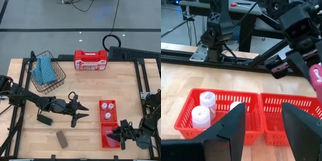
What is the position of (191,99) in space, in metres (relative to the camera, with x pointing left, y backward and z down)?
(0.105, -0.312, 0.041)

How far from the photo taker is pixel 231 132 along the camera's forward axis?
0.063 meters

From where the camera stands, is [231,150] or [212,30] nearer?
[231,150]

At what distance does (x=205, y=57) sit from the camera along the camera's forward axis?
53.8cm

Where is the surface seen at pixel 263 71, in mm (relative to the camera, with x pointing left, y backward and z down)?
(-80, -530, -34)

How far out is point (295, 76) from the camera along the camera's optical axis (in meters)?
0.539

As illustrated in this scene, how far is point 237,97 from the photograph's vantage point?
1.110 feet

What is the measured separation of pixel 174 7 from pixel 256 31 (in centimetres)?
532.5

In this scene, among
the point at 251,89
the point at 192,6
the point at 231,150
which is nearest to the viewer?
the point at 231,150

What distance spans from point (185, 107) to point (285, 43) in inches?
14.54

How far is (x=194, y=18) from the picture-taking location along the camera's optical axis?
889 mm

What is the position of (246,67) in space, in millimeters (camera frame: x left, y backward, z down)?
(-18, -528, -46)

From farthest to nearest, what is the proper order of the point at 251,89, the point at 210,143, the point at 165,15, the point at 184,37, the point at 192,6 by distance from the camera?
1. the point at 165,15
2. the point at 184,37
3. the point at 192,6
4. the point at 251,89
5. the point at 210,143

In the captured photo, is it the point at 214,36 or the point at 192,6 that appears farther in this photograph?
the point at 192,6

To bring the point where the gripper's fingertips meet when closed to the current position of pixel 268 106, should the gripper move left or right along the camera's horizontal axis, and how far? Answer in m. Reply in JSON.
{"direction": "right", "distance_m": 0.051}

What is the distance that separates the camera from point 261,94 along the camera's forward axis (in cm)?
33.7

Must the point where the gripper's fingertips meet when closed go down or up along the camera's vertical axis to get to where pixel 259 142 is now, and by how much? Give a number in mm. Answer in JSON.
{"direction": "down", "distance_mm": 107}

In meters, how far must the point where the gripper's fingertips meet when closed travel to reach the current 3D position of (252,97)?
0.230

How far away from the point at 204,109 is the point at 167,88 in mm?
192

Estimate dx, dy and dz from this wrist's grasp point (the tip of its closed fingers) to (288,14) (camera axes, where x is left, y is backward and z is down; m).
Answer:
(-0.065, -0.140, -0.135)

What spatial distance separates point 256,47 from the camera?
2719 millimetres

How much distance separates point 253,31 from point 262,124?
703 millimetres

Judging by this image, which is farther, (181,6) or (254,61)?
(181,6)

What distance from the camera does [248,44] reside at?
89.4cm

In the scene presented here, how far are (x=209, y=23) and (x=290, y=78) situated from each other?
334 mm

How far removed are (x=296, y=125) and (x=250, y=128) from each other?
25.3cm

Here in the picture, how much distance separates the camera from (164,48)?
0.588 meters
